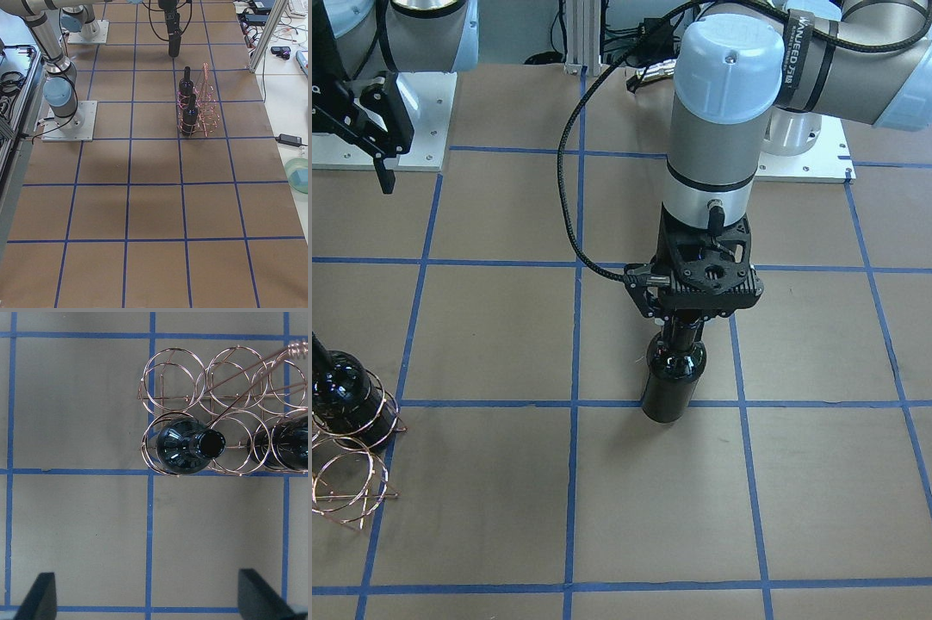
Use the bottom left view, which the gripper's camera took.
Figure out the distance from the fingertips to the basket seen at x=224, y=383. -> approximately 450 mm
